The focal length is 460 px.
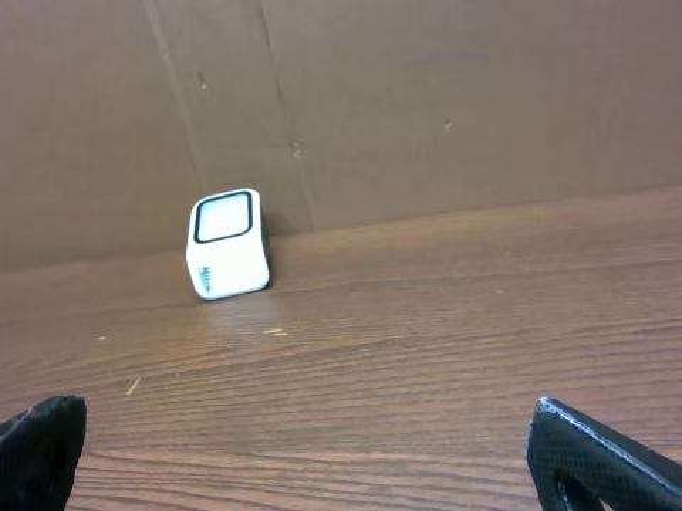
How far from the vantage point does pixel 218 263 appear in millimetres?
515

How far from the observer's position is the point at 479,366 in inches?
14.27

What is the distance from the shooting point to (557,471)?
0.088 meters

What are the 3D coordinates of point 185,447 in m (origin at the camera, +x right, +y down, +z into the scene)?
(-0.118, 0.145, 0.339)

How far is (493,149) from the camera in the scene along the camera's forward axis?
0.579 m

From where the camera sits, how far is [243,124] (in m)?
0.607

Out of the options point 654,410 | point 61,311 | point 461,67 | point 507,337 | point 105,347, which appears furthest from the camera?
point 61,311

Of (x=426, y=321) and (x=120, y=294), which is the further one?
(x=120, y=294)

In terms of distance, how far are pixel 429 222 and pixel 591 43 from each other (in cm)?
25.9

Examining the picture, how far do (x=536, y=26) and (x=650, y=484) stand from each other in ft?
1.806

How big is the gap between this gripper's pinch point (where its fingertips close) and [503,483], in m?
0.229

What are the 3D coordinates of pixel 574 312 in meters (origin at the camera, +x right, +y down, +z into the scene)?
(0.194, 0.048, 0.399)

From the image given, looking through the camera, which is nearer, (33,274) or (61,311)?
(61,311)

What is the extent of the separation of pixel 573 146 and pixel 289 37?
0.362m

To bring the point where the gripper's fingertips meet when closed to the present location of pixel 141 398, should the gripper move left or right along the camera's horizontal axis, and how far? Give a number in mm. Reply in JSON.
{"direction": "left", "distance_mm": 170}

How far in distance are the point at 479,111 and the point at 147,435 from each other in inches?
19.39

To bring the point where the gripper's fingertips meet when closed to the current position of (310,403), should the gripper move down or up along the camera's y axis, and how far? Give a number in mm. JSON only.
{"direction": "down", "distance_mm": 81}

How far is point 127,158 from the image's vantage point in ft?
2.155

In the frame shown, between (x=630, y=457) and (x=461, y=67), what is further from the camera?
(x=461, y=67)

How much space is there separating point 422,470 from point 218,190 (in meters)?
0.491

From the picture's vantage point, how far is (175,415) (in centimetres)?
37.2

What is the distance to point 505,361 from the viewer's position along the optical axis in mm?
364

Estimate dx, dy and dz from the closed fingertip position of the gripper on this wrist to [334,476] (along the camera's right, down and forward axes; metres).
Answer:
(0.004, 0.108, 0.203)

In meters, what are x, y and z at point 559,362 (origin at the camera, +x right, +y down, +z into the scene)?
(0.160, 0.079, 0.353)

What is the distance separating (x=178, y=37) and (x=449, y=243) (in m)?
0.424

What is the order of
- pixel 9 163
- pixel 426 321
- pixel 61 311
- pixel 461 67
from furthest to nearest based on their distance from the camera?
pixel 9 163 → pixel 61 311 → pixel 461 67 → pixel 426 321

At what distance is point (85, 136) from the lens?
0.650 m
